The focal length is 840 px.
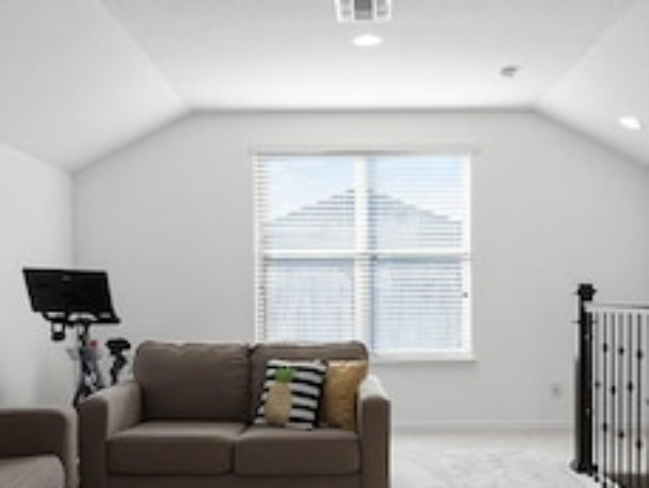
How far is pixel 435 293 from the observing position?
680 centimetres

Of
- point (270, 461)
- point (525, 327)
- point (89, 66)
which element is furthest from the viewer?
point (525, 327)

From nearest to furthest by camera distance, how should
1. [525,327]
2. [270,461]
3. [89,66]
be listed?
[270,461] → [89,66] → [525,327]

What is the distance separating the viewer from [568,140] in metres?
6.79

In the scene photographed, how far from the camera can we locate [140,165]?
22.5ft

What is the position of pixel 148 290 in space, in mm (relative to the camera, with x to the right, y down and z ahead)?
(-1408, 394, 6823)

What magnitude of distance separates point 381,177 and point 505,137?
105 centimetres

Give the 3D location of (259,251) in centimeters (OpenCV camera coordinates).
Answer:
(-52, 7, 687)

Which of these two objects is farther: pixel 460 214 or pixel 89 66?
pixel 460 214

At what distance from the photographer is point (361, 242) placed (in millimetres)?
6843

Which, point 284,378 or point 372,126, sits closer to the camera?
point 284,378

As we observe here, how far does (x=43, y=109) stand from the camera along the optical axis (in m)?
5.35

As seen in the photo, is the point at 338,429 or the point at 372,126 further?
the point at 372,126

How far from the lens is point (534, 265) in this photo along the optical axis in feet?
22.0

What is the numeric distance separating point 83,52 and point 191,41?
24.1 inches

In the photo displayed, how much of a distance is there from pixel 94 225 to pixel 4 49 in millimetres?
2618

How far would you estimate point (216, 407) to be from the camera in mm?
4623

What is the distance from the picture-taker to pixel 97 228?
6.86 meters

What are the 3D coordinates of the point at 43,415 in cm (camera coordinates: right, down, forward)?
(-119, 74, 358)

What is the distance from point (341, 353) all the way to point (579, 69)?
8.04 ft

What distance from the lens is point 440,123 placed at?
6.83 m

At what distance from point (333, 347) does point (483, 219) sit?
8.00 feet

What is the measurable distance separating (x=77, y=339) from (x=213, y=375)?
164 cm
